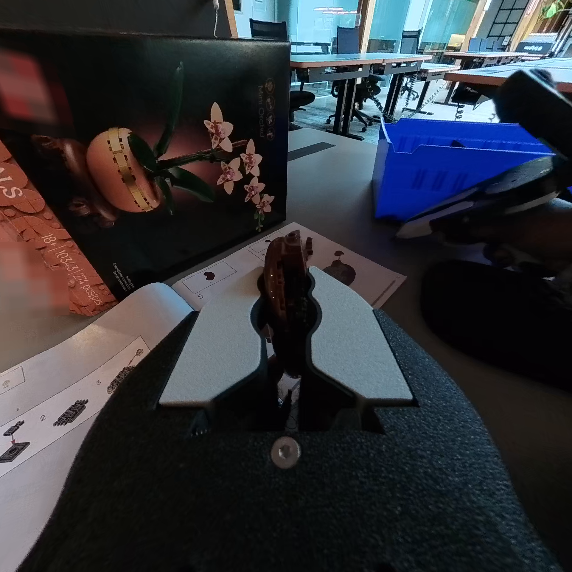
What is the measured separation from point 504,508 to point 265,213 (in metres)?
0.32

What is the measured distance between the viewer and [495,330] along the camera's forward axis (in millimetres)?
208

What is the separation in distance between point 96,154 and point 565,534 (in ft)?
1.21

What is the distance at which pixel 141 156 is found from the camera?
0.622ft

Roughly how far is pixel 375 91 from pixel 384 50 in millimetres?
2552

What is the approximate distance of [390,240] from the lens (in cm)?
33.2

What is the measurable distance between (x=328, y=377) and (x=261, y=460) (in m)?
0.03

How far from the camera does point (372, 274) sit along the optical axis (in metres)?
0.28

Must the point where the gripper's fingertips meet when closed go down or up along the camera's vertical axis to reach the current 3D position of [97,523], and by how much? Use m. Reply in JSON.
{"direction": "down", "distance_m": 0.050}

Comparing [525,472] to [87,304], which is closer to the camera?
[525,472]

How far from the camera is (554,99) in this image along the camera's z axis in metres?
0.18

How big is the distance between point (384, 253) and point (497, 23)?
26.962ft

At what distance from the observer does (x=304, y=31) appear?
4265 millimetres

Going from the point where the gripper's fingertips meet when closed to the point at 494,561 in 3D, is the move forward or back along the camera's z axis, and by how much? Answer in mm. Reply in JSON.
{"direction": "back", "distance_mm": 107}

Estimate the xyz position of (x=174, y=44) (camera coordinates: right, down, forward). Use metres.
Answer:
(-0.079, -0.170, 0.169)

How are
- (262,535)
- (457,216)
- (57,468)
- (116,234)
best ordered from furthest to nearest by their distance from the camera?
(457,216), (116,234), (57,468), (262,535)

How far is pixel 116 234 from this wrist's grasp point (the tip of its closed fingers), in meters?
0.16

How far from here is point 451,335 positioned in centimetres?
21.2

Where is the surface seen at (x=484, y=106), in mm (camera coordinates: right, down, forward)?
(1608, -1452, 1941)

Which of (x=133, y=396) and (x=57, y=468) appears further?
(x=57, y=468)

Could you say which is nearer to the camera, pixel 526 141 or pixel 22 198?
pixel 22 198

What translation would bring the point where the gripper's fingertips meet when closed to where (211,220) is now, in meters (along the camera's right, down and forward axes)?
(-0.083, -0.064, 0.121)

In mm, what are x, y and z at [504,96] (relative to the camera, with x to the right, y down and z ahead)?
(178, -154, 196)

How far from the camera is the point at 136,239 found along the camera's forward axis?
0.22 meters

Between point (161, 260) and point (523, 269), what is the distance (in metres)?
0.39

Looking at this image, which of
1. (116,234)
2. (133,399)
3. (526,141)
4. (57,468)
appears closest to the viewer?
(133,399)

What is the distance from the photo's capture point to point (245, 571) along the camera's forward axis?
1.44 inches
